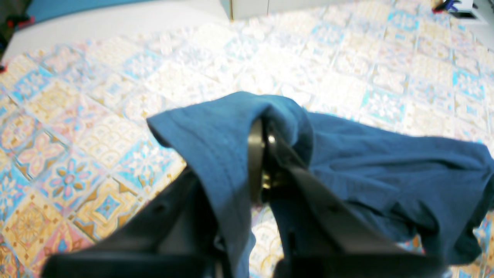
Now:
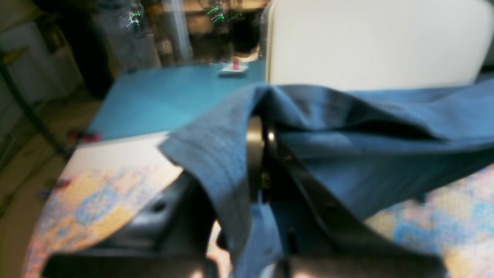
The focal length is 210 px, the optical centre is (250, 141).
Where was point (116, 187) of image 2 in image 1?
[49, 67]
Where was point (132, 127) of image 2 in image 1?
[62, 6]
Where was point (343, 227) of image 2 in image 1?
on the gripper
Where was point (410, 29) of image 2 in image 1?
out of view
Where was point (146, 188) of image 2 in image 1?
[84, 66]
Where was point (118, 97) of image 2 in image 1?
out of view
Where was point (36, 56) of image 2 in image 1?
out of view
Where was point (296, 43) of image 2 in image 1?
out of view
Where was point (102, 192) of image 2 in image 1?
[32, 73]
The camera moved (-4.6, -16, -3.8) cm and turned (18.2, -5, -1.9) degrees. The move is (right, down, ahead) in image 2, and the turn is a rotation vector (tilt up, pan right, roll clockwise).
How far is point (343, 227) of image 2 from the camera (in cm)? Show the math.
Match in image 1: it moves with the camera, so can't triangulate
Depth ≈ 5.7 cm
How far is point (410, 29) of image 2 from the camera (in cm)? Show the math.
Match in image 1: out of view, so can't triangulate
Depth ≈ 53.8 cm
